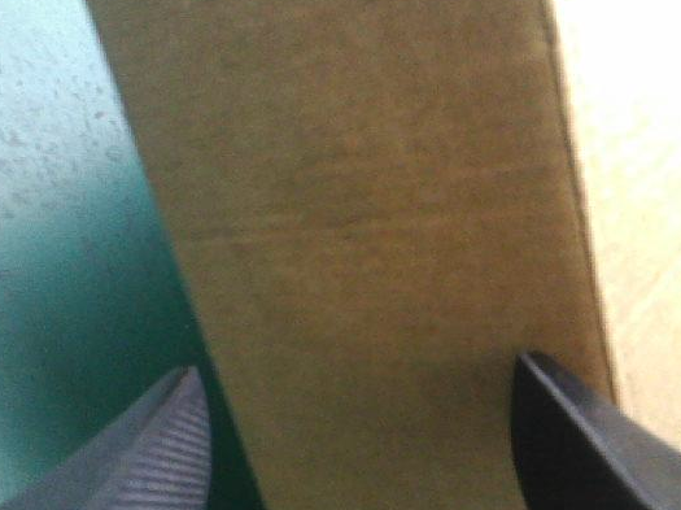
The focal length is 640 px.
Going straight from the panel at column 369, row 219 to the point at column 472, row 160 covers 1.0 inches.
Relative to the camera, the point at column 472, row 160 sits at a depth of 4.4 inches.
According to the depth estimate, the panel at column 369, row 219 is 5.0 inches from the camera.
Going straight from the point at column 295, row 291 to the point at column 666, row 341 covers 3.2 inches.
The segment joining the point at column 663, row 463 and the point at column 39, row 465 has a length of 11.2 inches.
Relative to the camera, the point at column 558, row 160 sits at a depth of 4.1 inches.
